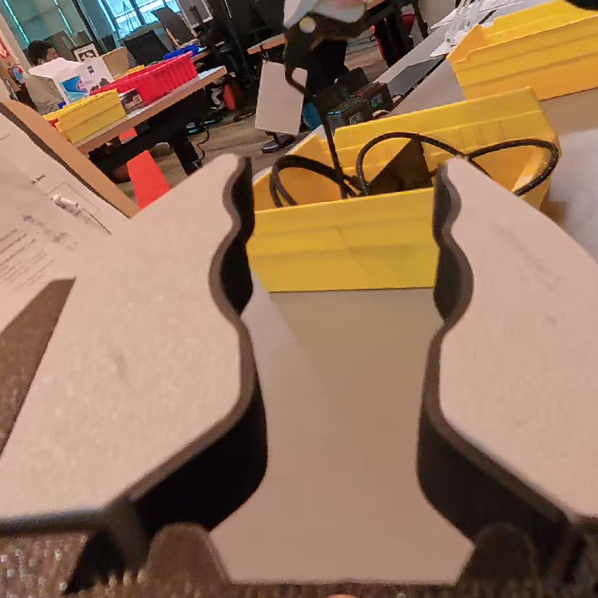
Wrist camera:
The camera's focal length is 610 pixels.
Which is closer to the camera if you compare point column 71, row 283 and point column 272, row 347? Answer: Point column 71, row 283.
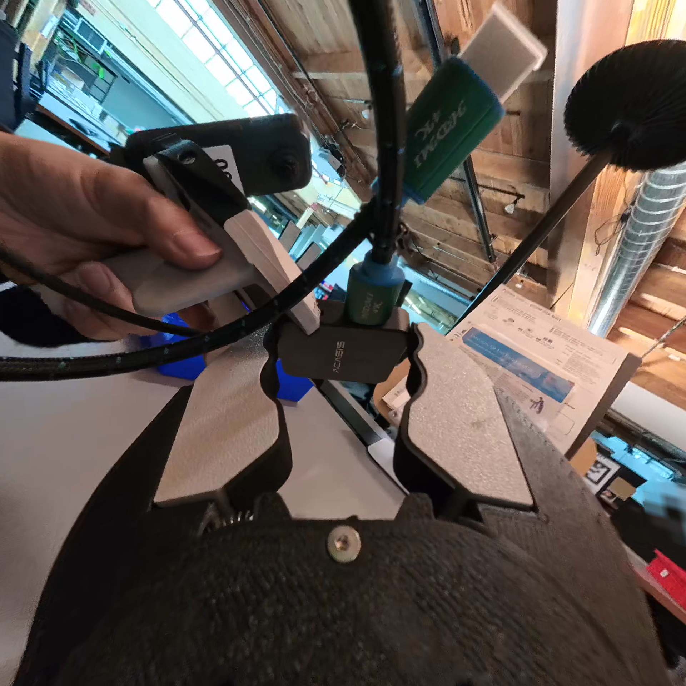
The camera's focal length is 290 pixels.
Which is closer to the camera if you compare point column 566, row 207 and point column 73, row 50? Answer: Point column 566, row 207.
